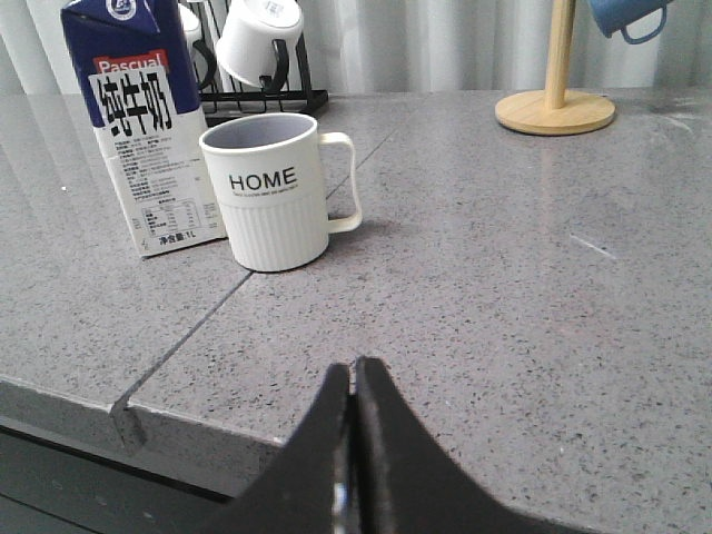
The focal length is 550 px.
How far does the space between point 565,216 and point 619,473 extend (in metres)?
0.236

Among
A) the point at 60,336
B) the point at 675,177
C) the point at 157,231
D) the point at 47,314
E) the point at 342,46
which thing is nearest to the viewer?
the point at 60,336

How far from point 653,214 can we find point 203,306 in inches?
13.19

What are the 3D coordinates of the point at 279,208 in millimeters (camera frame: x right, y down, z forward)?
(-50, -31, 371)

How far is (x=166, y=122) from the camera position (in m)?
0.398

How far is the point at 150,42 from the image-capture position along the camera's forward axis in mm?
372

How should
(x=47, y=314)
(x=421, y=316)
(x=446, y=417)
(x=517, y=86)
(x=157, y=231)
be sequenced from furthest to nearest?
(x=517, y=86)
(x=157, y=231)
(x=47, y=314)
(x=421, y=316)
(x=446, y=417)

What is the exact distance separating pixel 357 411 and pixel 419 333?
0.766 feet

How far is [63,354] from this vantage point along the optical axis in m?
0.343

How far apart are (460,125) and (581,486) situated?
49.0 centimetres

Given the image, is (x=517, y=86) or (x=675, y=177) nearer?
(x=675, y=177)

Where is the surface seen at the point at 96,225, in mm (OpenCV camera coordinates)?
(-239, -27, 513)

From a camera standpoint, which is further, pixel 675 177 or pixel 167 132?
pixel 675 177

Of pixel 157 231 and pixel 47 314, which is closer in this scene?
pixel 47 314

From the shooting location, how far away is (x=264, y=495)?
0.068 m

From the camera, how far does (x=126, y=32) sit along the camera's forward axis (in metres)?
0.365

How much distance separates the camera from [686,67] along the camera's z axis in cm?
70.9

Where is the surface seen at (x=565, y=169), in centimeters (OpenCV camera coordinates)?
(19.4, -7.7, 50.2)

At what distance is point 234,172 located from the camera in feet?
1.172

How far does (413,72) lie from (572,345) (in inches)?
24.00

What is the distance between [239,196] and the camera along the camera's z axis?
0.367 meters

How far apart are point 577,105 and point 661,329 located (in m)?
0.386

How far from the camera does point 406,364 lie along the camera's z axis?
0.300 meters
